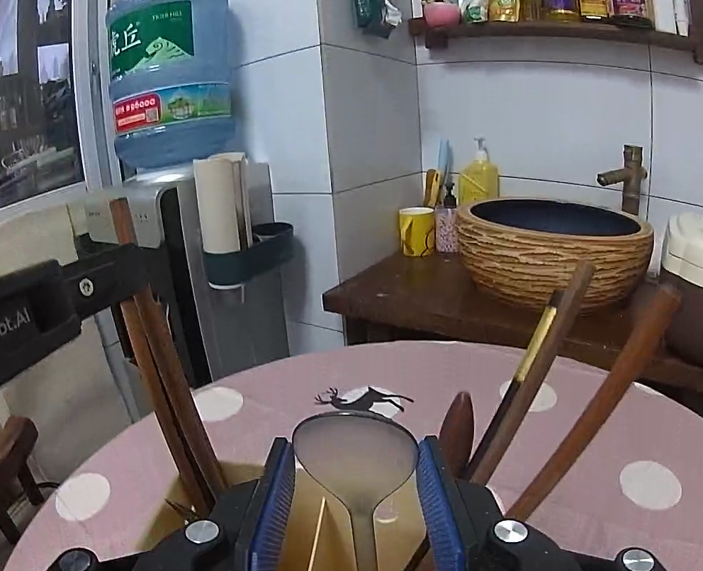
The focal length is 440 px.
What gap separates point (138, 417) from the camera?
1.03 m

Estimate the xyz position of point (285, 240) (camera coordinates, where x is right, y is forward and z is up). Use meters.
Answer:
(-0.128, 0.838, 0.088)

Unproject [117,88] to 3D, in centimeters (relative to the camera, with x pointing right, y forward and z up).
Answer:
(-45.2, 70.6, 40.0)

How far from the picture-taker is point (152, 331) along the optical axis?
0.18m

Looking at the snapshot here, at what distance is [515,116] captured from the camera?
37.38 inches

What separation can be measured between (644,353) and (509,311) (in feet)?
2.08

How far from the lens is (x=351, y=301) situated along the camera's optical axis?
31.77 inches

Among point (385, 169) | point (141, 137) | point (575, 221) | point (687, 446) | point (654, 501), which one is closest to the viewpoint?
point (654, 501)

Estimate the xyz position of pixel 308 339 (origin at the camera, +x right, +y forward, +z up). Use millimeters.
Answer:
(-99, 1003, -125)

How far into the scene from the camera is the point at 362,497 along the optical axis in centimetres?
12.9

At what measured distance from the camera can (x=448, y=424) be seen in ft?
0.56

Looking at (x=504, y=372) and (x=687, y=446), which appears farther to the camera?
(x=504, y=372)

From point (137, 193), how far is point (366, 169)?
18.45 inches

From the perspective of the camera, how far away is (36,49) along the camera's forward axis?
72.7cm

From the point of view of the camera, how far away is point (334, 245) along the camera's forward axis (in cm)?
87.2

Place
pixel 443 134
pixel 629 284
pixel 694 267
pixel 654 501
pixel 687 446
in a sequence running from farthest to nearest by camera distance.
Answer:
1. pixel 443 134
2. pixel 629 284
3. pixel 694 267
4. pixel 687 446
5. pixel 654 501

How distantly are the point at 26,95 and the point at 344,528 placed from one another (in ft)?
3.62

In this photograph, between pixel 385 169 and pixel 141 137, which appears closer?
pixel 141 137

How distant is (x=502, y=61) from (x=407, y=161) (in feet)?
1.17

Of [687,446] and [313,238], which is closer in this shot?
[687,446]

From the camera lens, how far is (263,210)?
909 mm

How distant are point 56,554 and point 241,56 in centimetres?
93.0

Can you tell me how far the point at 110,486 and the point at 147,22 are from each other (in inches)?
30.05
